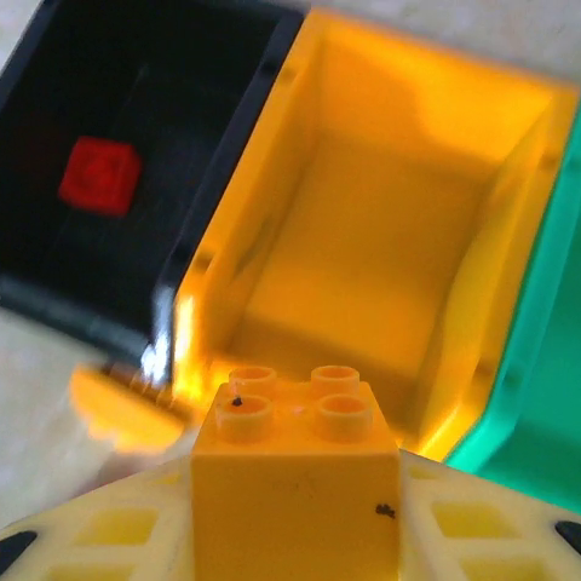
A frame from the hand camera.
Hit the black bin near [170, 78] sideways toward the farthest side edge of the frame. Which way is that, right or left?
Answer: right
Which side, left or right, should the arm veer to avoid clipping the black bin near [170, 78]?
Answer: right
